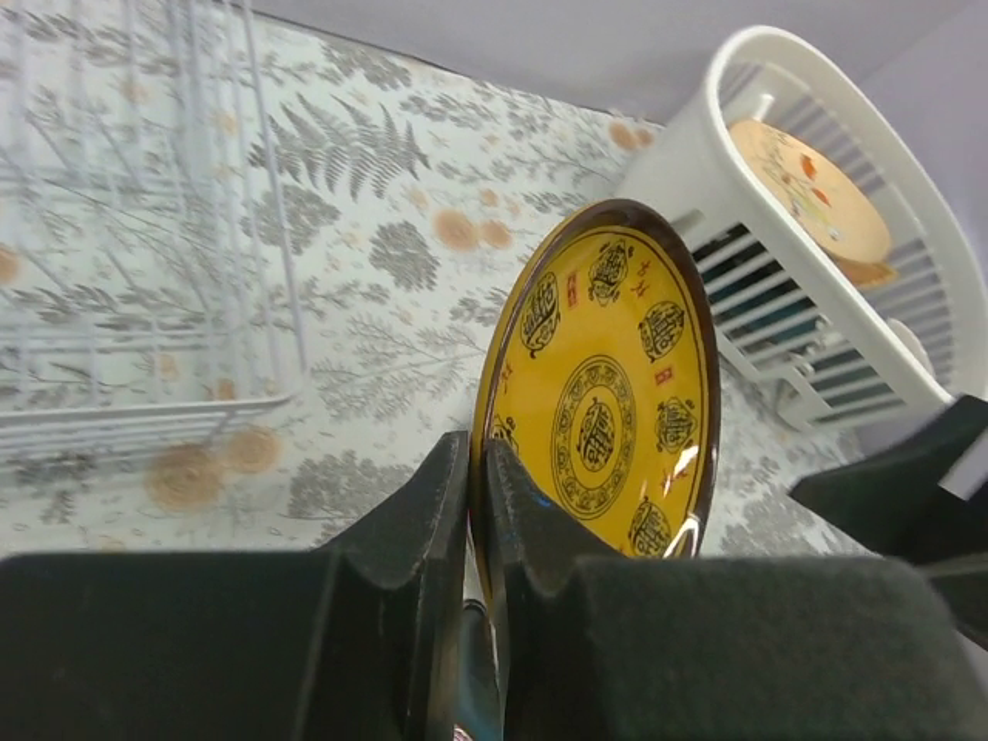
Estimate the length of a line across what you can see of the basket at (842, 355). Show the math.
True span ≈ 34.5 cm
Edge pixels: (704, 79), (921, 413)
Span in pixels = √((921 - 704)² + (413 - 79)²) = 398 px
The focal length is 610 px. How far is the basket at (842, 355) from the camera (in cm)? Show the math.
Distance = focal length × true span / span in pixels = 610 × 34.5 / 398 = 52.9 cm
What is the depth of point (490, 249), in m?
0.53
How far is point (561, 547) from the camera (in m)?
0.08
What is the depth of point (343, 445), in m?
0.40
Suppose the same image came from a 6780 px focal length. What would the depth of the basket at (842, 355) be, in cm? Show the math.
Distance = focal length × true span / span in pixels = 6780 × 34.5 / 398 = 587.7 cm
